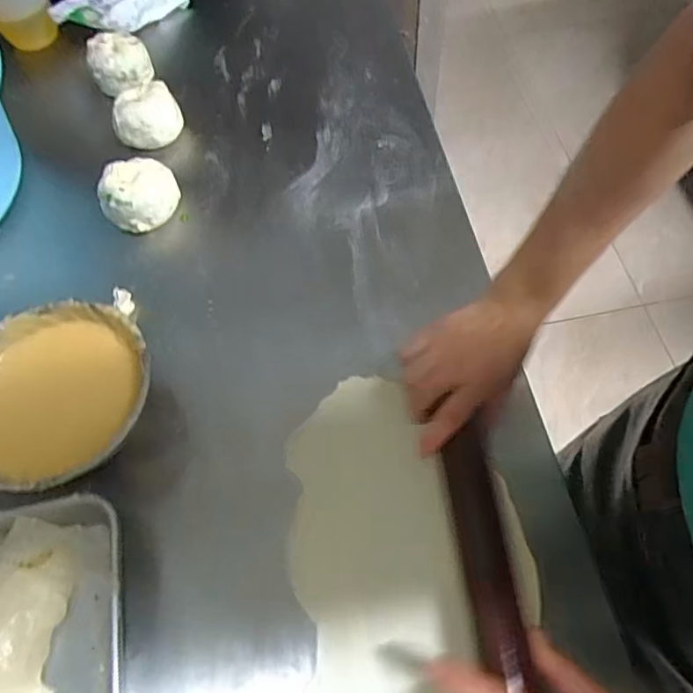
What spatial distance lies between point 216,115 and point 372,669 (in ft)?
2.15

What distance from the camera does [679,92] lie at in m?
0.34

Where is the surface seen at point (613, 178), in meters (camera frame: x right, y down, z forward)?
(0.185, -0.117, 0.379)

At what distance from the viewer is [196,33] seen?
835 mm

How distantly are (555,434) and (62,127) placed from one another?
50.84 inches

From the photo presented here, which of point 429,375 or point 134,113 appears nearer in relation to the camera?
point 429,375

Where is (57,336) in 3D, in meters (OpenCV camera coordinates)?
(-0.265, -0.009, 0.502)

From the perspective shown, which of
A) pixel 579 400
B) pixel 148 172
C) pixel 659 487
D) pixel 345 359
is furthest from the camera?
pixel 579 400

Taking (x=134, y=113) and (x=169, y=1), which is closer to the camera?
(x=134, y=113)

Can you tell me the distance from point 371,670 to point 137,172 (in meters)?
0.54

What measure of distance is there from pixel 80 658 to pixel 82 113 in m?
0.84

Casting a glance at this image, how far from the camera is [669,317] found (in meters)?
1.43

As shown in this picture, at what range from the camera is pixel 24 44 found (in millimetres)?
814

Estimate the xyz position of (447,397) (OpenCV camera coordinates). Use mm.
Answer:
(78, 40, 424)

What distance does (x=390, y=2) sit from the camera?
1064mm

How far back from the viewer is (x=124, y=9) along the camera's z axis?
76.3 centimetres

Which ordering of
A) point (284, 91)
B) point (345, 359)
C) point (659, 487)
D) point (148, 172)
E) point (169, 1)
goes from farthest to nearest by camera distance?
1. point (169, 1)
2. point (284, 91)
3. point (148, 172)
4. point (345, 359)
5. point (659, 487)

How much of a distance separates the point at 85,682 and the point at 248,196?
1.593 feet

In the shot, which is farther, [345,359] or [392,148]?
[392,148]

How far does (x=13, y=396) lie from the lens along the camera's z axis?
0.48 meters

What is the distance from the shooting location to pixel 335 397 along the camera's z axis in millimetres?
506

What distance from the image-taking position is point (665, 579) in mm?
405

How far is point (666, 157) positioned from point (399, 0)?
91.6 cm
